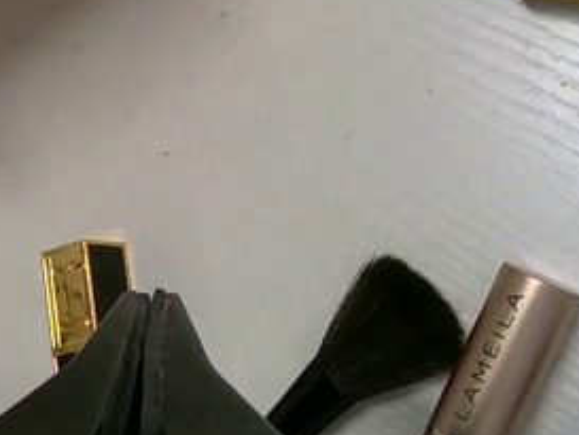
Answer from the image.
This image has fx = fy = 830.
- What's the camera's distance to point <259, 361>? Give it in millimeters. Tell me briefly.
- Point <259, 361> sits 271 mm from the camera.
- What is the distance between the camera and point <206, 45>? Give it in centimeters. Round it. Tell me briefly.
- Relative to the camera, point <206, 45> sits at a depth of 29 cm.
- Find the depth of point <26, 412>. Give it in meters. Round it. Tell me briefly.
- Point <26, 412> lies at roughly 0.09 m from the camera.
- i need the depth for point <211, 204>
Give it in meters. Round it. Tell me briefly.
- Point <211, 204> appears at a camera distance of 0.29 m.
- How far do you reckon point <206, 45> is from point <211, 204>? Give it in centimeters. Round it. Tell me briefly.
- The direct distance between point <206, 45> and point <211, 204> works out to 6 cm.
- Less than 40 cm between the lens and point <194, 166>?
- Yes.
